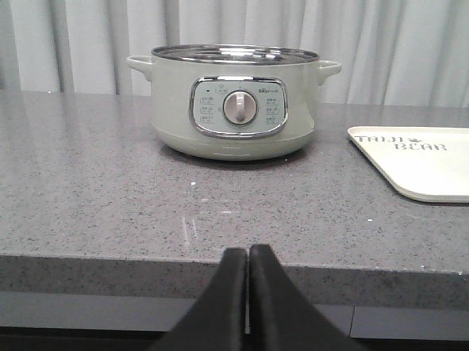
Operator: Work out how far left or right the pot is from the claw. (in inches) Return JSON. Positive means left.
Robot: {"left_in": 0.4}
Operator: Is the gripper going to be short of the pot even after moving 31 inches in the direction it points? Return JSON.
Robot: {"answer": false}
